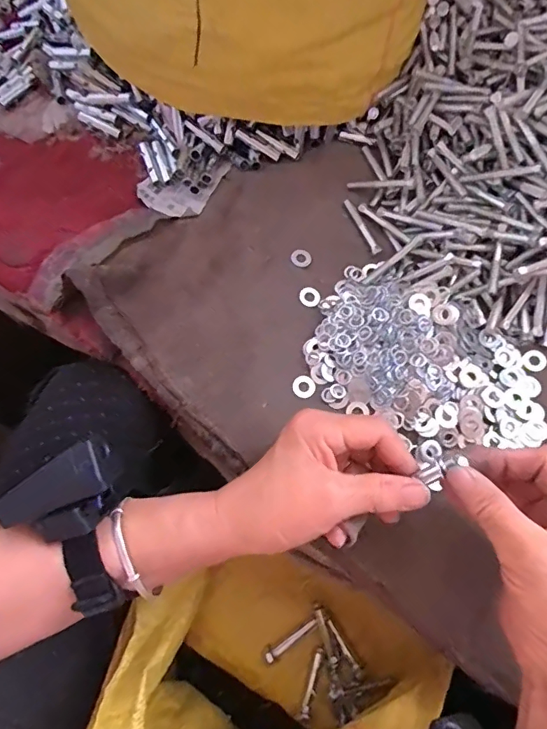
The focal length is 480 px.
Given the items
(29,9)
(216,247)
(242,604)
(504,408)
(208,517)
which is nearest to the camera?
(208,517)

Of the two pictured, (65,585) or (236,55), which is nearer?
(65,585)

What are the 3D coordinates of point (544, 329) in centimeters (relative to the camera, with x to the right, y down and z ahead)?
(21.0, -2.7, 36.9)

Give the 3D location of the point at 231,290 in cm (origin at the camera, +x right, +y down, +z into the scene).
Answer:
(-3.4, -6.0, 38.6)

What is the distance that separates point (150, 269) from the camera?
0.385 metres

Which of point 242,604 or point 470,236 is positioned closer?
point 470,236

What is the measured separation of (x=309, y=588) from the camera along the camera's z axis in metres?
0.447

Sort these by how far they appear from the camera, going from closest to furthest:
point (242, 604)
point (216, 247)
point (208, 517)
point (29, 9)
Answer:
point (208, 517) → point (216, 247) → point (242, 604) → point (29, 9)

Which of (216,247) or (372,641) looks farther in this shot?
(372,641)

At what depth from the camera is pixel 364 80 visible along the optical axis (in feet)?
1.288

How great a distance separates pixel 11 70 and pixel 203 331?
345 millimetres

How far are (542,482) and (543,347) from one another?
0.151 m

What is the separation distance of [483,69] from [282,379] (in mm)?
305

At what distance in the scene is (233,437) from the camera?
347 mm

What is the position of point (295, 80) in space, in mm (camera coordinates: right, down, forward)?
(18, -230, 387)

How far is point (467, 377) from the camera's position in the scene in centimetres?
35.7

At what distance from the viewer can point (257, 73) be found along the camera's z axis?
1.251ft

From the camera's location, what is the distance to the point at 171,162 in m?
0.430

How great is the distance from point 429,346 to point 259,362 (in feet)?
0.421

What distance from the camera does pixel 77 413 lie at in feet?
1.116

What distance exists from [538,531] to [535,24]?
398 millimetres

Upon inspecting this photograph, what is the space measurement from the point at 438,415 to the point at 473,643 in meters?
0.149

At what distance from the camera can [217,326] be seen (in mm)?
378
